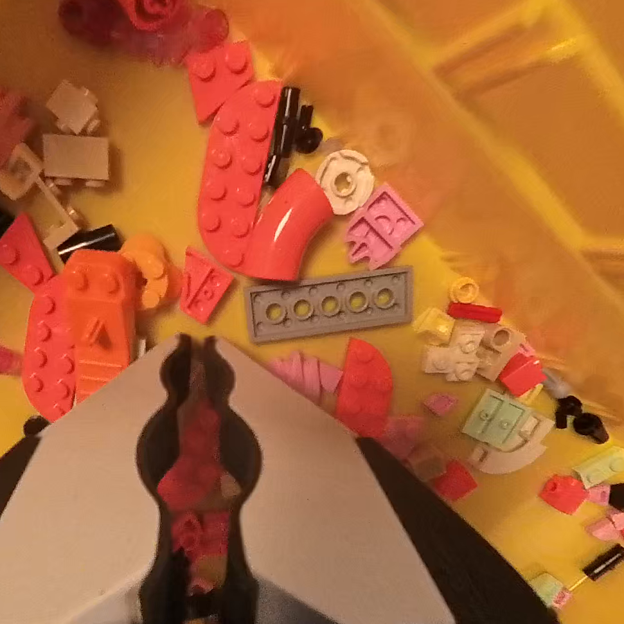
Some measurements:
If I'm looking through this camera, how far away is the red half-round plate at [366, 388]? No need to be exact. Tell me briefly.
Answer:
Somewhere near 6 in.
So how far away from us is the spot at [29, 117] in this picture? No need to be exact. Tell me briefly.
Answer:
5 in.
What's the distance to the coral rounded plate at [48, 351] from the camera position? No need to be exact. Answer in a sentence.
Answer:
I'd estimate 5 in.
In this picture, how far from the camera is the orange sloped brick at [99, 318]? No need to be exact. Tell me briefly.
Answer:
Somewhere near 5 in.
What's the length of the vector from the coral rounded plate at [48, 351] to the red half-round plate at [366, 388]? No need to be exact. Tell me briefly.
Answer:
Around 4 in.
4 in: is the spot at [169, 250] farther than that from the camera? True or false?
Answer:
true
